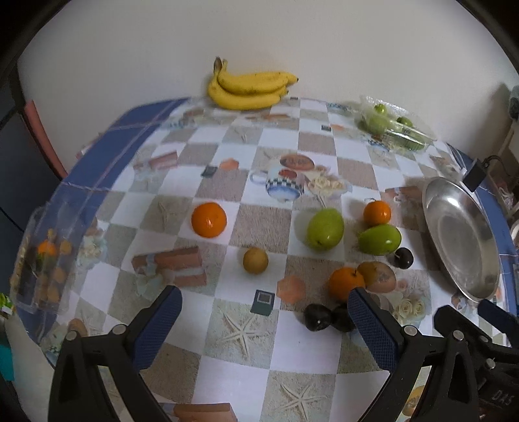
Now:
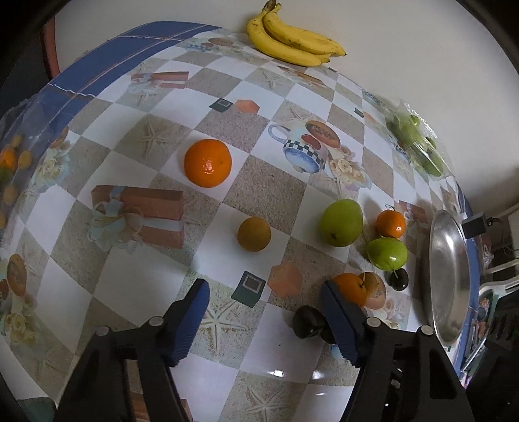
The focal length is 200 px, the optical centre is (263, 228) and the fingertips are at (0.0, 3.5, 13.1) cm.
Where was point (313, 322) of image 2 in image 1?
[317, 315]
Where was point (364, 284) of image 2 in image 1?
[358, 272]
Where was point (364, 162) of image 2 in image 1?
[340, 171]
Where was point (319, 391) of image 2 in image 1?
[350, 379]
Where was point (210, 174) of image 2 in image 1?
[211, 228]
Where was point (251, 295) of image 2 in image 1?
[265, 307]
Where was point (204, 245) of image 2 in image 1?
[222, 279]
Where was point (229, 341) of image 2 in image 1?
[255, 346]
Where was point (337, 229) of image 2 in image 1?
[319, 236]
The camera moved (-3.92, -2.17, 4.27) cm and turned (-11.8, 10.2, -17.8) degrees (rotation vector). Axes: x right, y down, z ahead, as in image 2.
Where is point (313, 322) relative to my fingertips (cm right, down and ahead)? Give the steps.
In image 1: (317, 315)
Lens distortion: large, but it mostly cancels out here
With the camera's turn undone = (317, 315) rotated by (11.8, -10.2, 17.8) degrees = (258, 275)
Parallax in x = 258 - 313 = -55 px
Pixels from centre = 258 - 263 = -5 px
Depth = (focal length * move right - pixels from centre * move ahead) / parallax = (200 * (-3.92) - (-5) * 4.27) / (-55) = (-784 - (-21.35)) / (-55) = -762.65 / (-55) = 13.9 cm
Right of the camera: about 3.9 cm
Down from the camera: about 7.3 cm
Offset = (right, down, depth) - fingertips = (3.9, 7.3, 13.9) - (0.0, 3.5, 13.1) = (3.9, 3.8, 0.8) cm
If I closed now, would that point be between the fingertips? no
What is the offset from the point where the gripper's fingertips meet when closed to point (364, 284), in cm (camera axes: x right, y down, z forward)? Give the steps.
In image 1: (358, 272)
Lens distortion: large, but it mostly cancels out here
With the camera's turn undone = (358, 272) rotated by (11.8, -10.2, 17.8) degrees = (305, 248)
Parallax in x = 305 - 364 = -59 px
Pixels from centre = 305 - 263 = 42 px
Depth = (focal length * move right - pixels from centre * move ahead) / parallax = (200 * (-3.92) - 42 * 4.27) / (-59) = (-784 - 179.34) / (-59) = -963.34 / (-59) = 16.3 cm
Right of the camera: about 9.4 cm
Down from the camera: about 5.1 cm
Offset = (right, down, depth) - fingertips = (9.4, 5.1, 16.3) - (0.0, 3.5, 13.1) = (9.4, 1.6, 3.2) cm
If I closed now, would that point be between the fingertips? no
